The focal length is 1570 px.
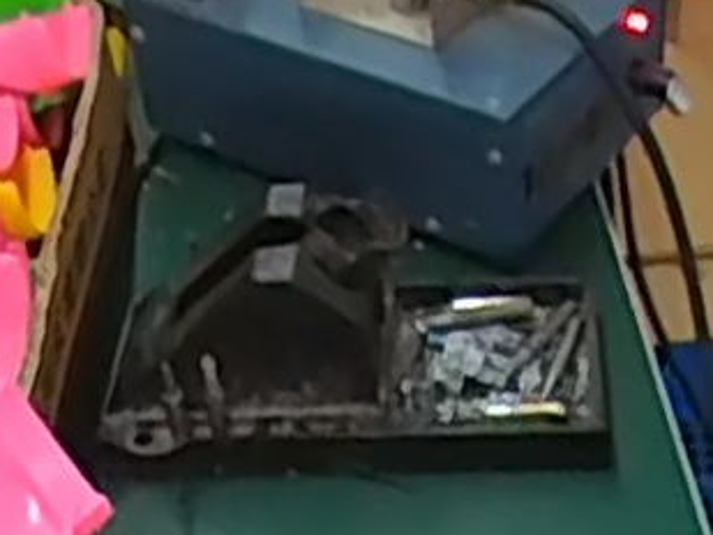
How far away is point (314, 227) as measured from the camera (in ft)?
1.55

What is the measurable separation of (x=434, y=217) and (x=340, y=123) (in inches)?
1.91

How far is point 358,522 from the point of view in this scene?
476 mm

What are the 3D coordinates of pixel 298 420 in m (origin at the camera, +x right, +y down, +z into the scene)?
(-0.018, 0.048, 0.493)

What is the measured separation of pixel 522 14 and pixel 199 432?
0.600 feet

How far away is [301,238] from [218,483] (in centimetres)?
8.3

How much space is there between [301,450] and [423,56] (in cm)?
14.5

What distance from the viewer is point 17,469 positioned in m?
0.40

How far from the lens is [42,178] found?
0.56 metres

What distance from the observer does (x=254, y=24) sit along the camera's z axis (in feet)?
1.84

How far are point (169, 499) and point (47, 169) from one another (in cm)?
13.4

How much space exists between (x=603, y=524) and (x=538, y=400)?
1.96 inches

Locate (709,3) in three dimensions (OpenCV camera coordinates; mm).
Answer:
(219, -164, 963)

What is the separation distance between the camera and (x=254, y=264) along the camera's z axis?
464mm

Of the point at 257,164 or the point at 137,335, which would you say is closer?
the point at 137,335

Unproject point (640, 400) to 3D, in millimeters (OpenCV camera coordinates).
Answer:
(91, 43, 504)

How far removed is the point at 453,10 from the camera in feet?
1.76

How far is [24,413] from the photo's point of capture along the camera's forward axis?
39.4 centimetres

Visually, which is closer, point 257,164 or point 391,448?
point 391,448

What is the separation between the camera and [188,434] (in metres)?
0.49
